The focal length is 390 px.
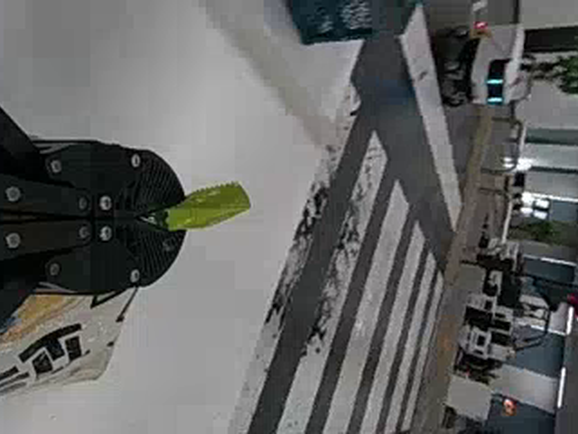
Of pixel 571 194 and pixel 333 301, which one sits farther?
pixel 571 194

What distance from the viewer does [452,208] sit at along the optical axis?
5.853m

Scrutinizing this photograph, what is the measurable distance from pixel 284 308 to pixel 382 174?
4.894ft

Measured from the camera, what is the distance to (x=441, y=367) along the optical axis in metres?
6.451

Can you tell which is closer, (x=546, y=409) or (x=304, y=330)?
(x=304, y=330)

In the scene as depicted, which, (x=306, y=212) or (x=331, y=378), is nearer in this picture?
(x=306, y=212)

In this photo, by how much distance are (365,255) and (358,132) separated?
0.985 meters

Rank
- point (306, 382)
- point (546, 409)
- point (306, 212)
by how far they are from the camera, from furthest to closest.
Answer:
point (546, 409)
point (306, 382)
point (306, 212)

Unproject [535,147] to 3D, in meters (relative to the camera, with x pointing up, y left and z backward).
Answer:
(2.186, -7.738, -11.906)

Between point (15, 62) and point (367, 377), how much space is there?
374.0cm

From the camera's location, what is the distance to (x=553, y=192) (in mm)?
12779

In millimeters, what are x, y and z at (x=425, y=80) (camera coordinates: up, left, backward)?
(1327, -1325, -3741)

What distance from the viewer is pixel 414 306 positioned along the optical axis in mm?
4657

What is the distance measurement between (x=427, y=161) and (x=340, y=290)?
84.75 inches

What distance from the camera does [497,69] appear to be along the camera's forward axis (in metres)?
3.904

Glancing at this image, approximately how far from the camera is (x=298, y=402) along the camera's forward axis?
8.070 feet

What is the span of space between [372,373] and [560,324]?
39.219ft

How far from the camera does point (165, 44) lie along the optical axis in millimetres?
414

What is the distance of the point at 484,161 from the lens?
6966 mm

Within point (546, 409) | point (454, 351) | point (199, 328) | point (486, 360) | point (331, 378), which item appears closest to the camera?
point (199, 328)

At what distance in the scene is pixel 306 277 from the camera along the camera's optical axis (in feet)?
7.598

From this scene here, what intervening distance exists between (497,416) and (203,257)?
49.492 ft

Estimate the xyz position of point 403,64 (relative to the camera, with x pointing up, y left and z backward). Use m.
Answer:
(1.264, -0.949, -3.192)
